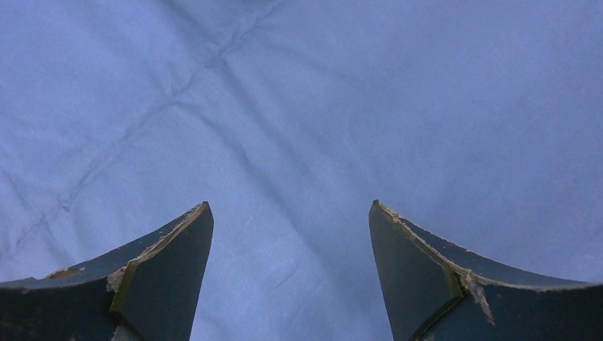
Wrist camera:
The distance from the camera to the spot at column 285, row 15 is 280 mm.
The distance between the lens and the spot at column 341, row 88 is 270 mm.
Measured from the camera, the spot at column 232, row 254 is 258 mm away.
From the lens, the spot at column 306, row 112 is about 269 mm away.
The spot at column 220, row 132 has a depth from the camera of 270 mm.
